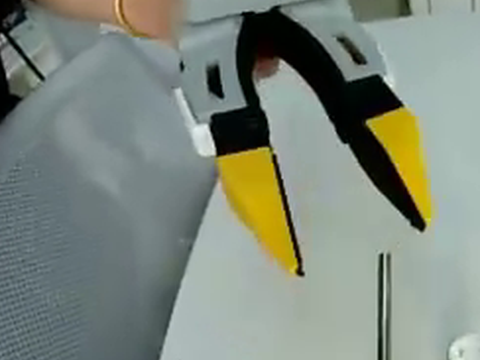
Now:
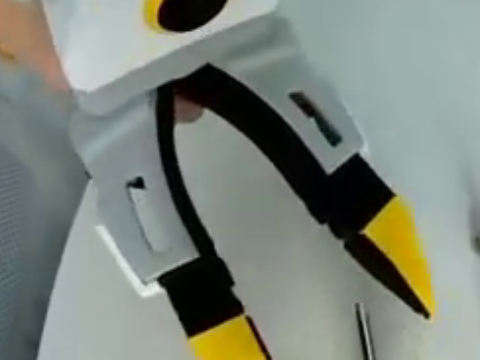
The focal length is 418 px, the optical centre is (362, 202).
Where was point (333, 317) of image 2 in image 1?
[427, 323]
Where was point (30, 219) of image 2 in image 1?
[137, 253]
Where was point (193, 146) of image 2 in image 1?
[294, 191]
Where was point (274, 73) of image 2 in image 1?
moved
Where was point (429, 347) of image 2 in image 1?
out of view
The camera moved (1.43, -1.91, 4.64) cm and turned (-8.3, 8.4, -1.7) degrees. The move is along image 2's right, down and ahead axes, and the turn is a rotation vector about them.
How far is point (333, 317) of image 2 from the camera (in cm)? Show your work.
Match in image 1: (427, 323)
Lens distortion: small
Corrected for the turn = (427, 323) rotated by (8.3, -8.4, 1.7) degrees = (362, 259)
Parallax in y = 259 - 317 = -58 px
Pixels from centre = 259 - 202 = 57 px
Depth = (focal length * move down - pixels from centre * move ahead) / parallax = (418 * (-1.91) - 57 * 4.64) / (-58) = (-798.38 - 264.48) / (-58) = -1062.86 / (-58) = 18.3 cm
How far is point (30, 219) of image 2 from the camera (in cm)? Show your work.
Match in image 1: (137, 253)
Lens distortion: too large to triangulate
Estimated depth ≈ 24.1 cm
